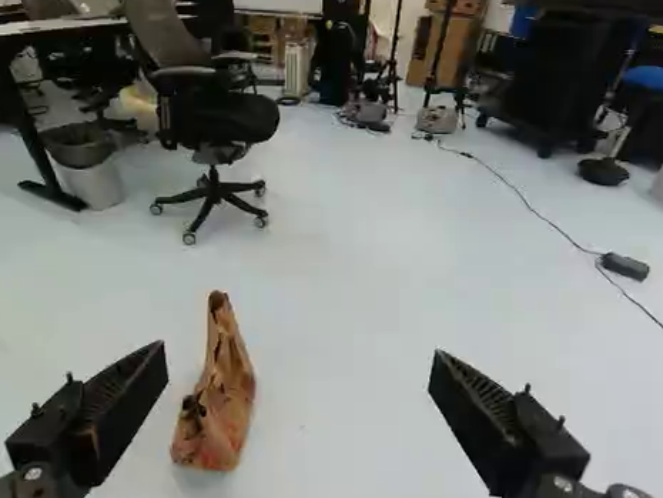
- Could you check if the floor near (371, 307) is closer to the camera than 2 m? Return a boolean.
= true
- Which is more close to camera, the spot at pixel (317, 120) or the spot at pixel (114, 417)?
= spot at pixel (114, 417)
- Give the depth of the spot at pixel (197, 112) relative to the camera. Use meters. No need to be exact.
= 1.4
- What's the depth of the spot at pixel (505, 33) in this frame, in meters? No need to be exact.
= 4.2
